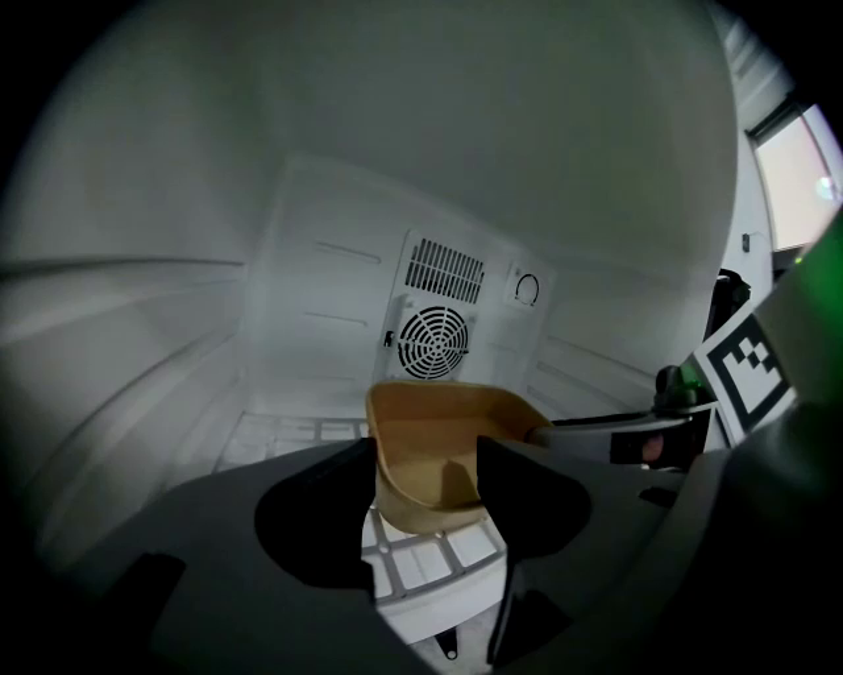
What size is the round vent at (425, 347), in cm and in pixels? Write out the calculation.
Physical span ≈ 7.6 cm
Edge pixels: (402, 363), (464, 322)
Apparent span = √((464 − 402)² + (363 − 322)²) = 74 px
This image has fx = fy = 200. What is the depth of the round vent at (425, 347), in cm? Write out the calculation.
Distance = focal length × physical span ÷ apparent span = 200 × 7.6 ÷ 74 = 20.5 cm
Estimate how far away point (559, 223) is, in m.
0.14
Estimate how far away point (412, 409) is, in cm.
14.1
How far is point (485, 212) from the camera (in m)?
0.17
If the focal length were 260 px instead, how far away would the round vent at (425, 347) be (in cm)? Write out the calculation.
Distance = focal length × physical span ÷ apparent span = 260 × 7.6 ÷ 74 = 26.7 cm
